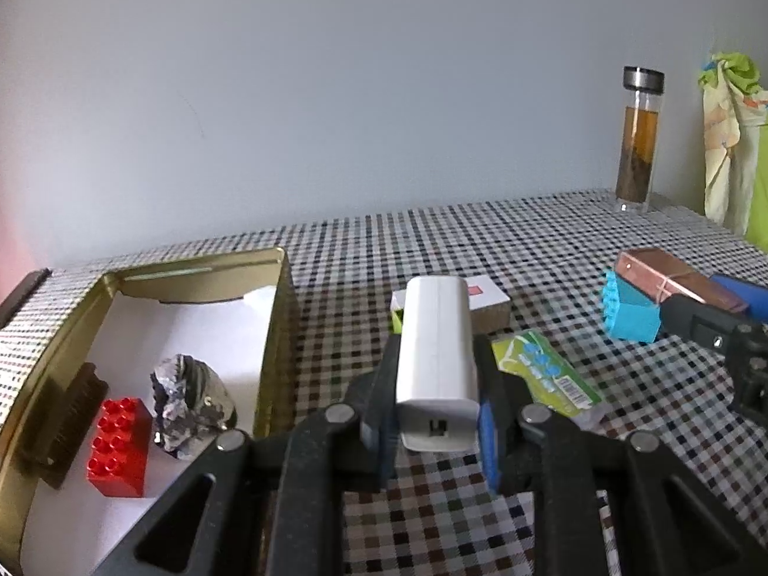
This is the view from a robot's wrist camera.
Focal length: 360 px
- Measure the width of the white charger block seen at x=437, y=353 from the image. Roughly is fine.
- The white charger block seen at x=437, y=353: about 0.02 metres.
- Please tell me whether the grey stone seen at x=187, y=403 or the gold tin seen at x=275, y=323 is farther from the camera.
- The more distant is the gold tin.
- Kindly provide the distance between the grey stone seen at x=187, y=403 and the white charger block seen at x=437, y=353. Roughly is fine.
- Close to 0.14 metres.
